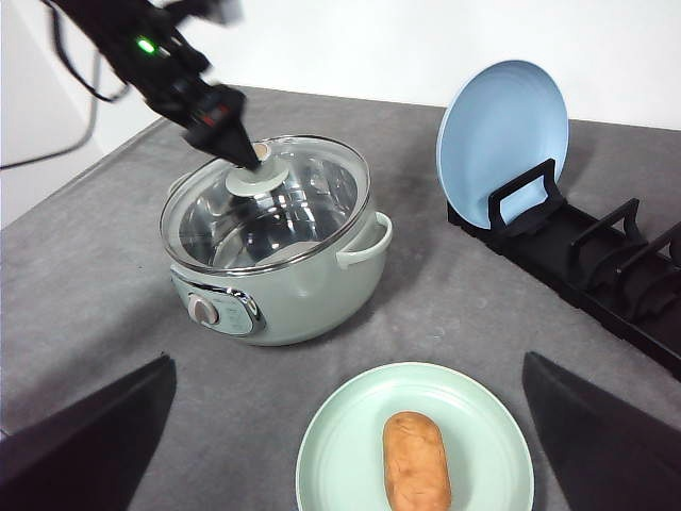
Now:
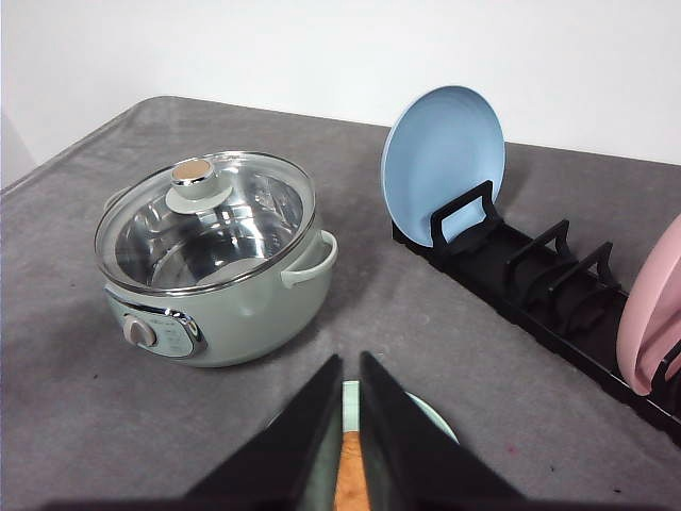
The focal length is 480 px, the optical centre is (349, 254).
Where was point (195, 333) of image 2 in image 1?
[254, 312]
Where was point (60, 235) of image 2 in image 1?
[127, 220]
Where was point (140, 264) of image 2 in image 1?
[203, 246]
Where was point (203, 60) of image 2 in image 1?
[258, 47]
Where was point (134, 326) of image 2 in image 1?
[198, 304]
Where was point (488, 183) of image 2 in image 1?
[551, 162]
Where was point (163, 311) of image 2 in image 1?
[224, 290]
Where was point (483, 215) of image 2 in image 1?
[544, 195]
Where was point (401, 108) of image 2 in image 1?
[458, 85]
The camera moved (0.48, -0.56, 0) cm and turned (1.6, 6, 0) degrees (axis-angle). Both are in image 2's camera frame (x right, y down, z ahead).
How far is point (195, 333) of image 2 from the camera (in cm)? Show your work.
Match in image 1: (254, 312)
Lens distortion: small
Without the rotation = (254, 312) rotated by (-1.6, -6, 0) degrees = (200, 327)
Parallax in y = 327 - 333 = -6 px, too small to triangulate
Estimated depth ~ 46.8 cm
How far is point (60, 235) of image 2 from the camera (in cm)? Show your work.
Match in image 1: (127, 220)
Lens distortion: small
Without the rotation = (127, 220) rotated by (-1.6, -6, 0) degrees = (63, 232)
Parallax in x = 63 - 60 = 3 px, too small to triangulate
Estimated depth ~ 75.4 cm
